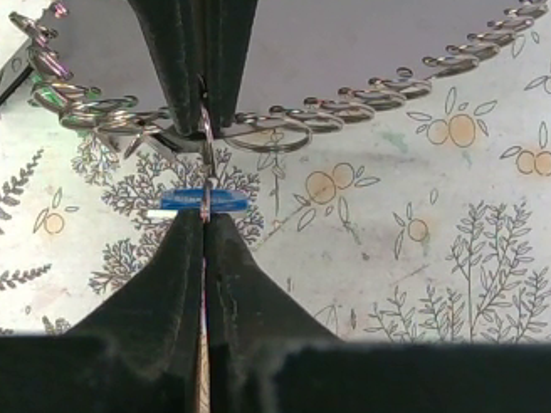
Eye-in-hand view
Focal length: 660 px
The distance from the camera to the grey strap located at (338,22) is 18.0cm.
From the look of it, point (301,115) is 16.1cm from the camera.
Comparing how far point (340,59) and point (378,222) are from the camera, the farther is point (378,222).
